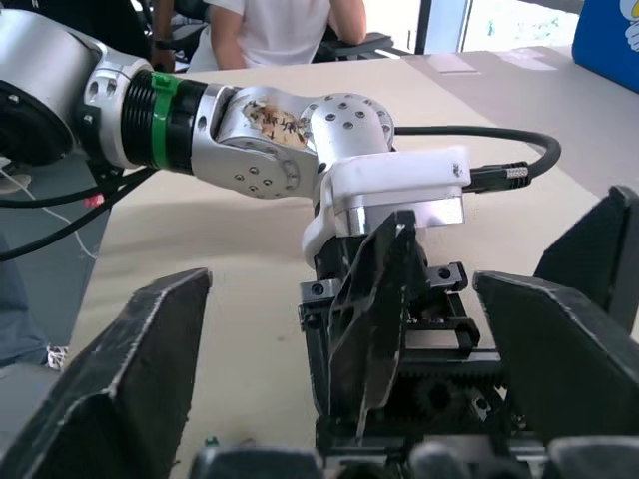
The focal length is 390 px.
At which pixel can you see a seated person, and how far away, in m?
[291,24], 1.130 m

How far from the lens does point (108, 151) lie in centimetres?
22.2

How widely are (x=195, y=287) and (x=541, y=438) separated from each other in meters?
0.08

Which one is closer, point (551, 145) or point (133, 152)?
point (551, 145)

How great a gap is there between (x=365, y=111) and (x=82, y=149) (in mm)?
165

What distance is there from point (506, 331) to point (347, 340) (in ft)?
0.13

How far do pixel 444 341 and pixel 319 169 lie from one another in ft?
0.38

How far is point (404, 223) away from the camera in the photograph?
89 millimetres

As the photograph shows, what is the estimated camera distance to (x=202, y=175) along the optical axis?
230mm

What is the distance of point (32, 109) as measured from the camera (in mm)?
194

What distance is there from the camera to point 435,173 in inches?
5.40

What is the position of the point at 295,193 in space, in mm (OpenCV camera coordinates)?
(-16, -26, 237)

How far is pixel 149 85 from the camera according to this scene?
0.702 feet

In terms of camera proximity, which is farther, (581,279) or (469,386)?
(469,386)

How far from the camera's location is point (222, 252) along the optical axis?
10.64 inches

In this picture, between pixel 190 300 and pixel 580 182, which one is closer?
pixel 190 300

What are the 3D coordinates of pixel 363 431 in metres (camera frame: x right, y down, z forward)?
(0.012, 0.057, 0.113)

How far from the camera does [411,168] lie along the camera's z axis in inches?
5.43
